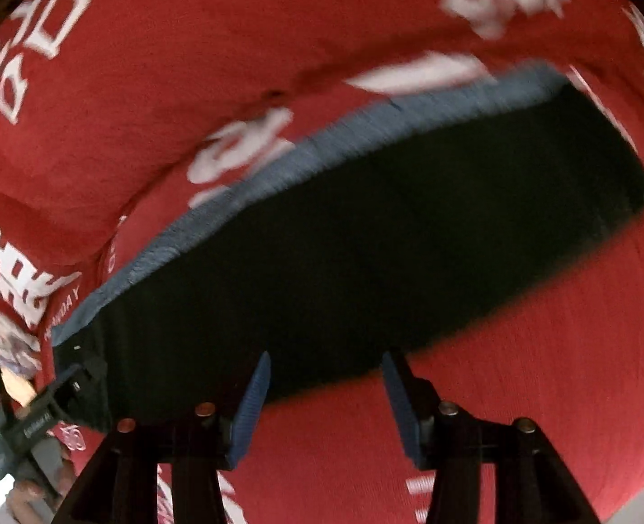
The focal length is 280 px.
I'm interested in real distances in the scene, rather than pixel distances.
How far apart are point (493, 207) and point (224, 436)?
0.18m

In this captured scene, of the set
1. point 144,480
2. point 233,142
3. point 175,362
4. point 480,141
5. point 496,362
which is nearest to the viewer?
point 144,480

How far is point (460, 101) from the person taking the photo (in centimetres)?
17.2

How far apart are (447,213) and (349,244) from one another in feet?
0.21

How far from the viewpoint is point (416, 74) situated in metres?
0.19

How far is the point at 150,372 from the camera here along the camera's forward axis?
0.21m

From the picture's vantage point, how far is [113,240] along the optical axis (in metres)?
0.33

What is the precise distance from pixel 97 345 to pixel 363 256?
353 mm

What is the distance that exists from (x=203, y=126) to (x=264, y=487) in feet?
1.01

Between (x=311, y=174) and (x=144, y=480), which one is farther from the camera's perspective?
(x=311, y=174)

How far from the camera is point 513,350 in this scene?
12.6cm

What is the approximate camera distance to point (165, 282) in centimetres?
22.4

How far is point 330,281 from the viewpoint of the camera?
173 millimetres

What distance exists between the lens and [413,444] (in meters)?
0.07

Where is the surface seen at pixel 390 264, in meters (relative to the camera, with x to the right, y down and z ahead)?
(0.041, 0.001, 0.163)

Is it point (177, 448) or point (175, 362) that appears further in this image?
point (175, 362)

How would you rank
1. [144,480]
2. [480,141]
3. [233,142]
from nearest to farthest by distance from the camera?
[144,480], [480,141], [233,142]

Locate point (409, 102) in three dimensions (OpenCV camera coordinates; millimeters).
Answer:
(66, -125, 184)

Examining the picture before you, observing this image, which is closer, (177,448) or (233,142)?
(177,448)

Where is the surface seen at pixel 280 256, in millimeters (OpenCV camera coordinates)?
(-28, -4, 185)

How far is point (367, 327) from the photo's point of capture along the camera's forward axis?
0.16 metres

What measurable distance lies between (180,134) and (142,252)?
0.432 feet

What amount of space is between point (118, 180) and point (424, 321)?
32.1 cm
